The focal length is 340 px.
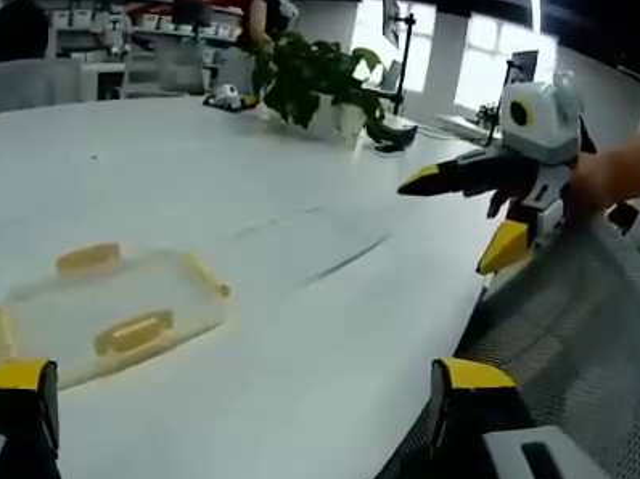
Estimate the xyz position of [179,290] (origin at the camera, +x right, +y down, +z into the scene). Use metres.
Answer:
(-0.120, 0.046, 0.275)

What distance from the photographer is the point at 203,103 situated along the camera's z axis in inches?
42.64

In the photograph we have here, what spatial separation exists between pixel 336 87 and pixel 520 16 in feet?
18.55

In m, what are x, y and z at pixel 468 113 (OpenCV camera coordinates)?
(2.615, -2.032, 5.134)

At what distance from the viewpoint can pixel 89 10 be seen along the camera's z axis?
360.2 cm

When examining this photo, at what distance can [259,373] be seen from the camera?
228 mm

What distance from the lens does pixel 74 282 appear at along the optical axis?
0.24 m

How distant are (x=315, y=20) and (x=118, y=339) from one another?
7.17 meters

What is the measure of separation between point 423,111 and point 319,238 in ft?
19.11

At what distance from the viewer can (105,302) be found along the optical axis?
23.5 cm

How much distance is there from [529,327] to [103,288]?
1.345 ft

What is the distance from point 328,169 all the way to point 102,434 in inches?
24.06

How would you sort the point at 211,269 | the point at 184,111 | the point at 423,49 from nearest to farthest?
the point at 211,269
the point at 184,111
the point at 423,49

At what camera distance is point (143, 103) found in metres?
0.96

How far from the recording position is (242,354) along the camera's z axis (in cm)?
23.9

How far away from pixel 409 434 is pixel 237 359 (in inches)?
5.41

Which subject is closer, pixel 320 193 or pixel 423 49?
pixel 320 193

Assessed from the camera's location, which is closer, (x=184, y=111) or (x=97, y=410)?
(x=97, y=410)

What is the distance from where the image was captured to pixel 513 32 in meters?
4.23

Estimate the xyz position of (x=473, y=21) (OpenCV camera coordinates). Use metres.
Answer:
(2.823, -3.528, 4.513)

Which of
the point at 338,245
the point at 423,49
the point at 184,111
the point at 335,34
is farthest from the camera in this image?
the point at 335,34

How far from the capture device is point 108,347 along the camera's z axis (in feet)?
0.59

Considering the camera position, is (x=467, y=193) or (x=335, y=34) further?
(x=335, y=34)
